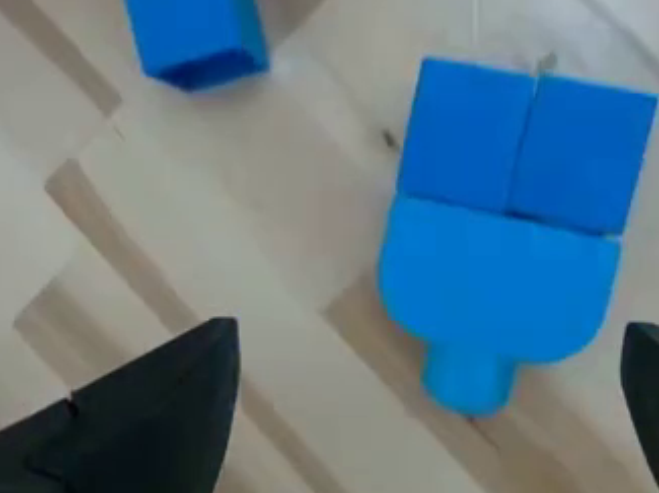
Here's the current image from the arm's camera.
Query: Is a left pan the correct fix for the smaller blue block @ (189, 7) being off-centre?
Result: yes
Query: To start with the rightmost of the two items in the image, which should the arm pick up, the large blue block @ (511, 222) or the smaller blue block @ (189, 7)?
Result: the large blue block
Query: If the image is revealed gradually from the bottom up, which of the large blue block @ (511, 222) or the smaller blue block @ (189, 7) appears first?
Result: the large blue block
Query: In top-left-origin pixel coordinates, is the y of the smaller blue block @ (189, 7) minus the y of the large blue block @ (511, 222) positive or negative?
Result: negative
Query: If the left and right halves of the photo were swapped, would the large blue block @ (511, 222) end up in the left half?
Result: yes
